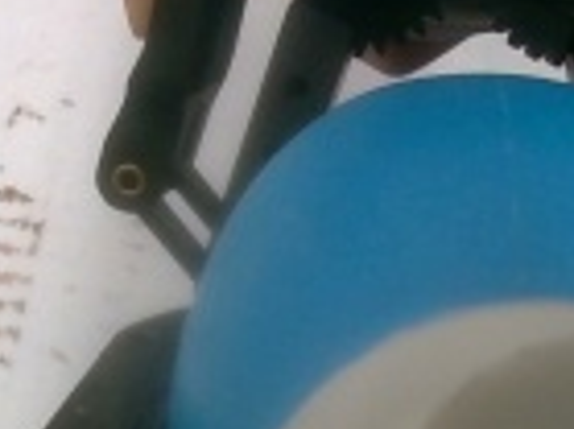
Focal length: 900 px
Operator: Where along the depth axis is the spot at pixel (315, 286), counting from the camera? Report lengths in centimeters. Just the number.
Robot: 6.9
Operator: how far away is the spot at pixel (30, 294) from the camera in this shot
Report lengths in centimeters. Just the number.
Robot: 37.2
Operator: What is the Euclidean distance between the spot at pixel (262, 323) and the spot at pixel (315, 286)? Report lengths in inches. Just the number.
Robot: 0.2
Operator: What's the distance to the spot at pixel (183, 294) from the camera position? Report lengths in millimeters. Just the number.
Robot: 366
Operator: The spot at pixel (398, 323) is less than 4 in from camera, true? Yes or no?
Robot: yes
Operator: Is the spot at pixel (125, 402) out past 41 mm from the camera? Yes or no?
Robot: yes
